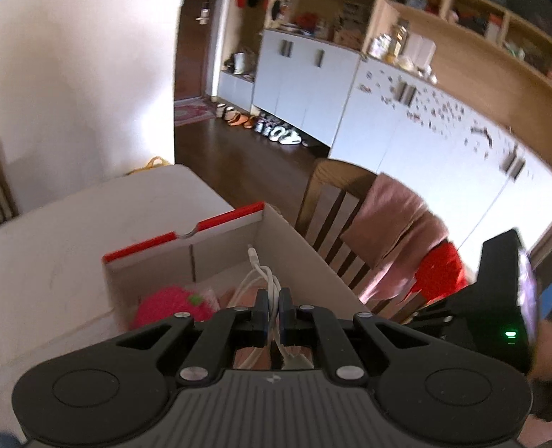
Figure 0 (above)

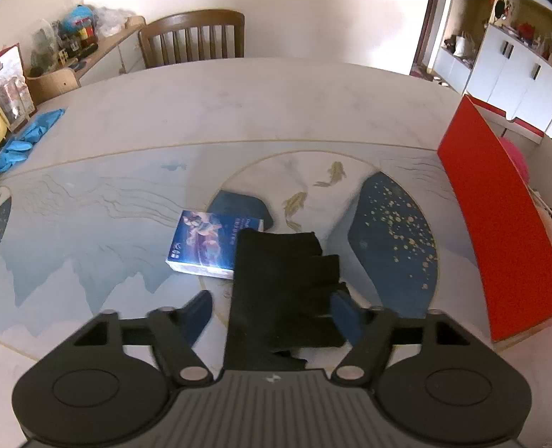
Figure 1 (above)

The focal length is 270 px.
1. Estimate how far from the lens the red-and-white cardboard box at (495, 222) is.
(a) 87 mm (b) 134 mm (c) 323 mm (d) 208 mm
d
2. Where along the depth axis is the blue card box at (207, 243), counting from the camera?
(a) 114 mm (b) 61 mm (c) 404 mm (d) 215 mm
d
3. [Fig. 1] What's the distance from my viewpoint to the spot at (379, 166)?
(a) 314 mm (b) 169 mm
a
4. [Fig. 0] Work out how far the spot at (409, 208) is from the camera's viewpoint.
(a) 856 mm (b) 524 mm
b
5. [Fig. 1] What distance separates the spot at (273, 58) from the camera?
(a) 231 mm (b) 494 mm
b
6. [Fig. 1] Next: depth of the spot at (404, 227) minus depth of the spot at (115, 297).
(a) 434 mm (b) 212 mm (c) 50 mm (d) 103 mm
c
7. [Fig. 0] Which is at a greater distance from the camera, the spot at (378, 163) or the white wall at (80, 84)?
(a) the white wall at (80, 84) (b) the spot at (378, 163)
b
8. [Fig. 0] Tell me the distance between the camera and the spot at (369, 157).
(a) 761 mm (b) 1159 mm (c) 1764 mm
c
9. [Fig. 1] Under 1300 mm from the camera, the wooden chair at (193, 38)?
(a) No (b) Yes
b
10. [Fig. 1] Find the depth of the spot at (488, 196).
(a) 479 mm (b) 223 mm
b
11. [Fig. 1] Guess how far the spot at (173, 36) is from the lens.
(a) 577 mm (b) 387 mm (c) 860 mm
c
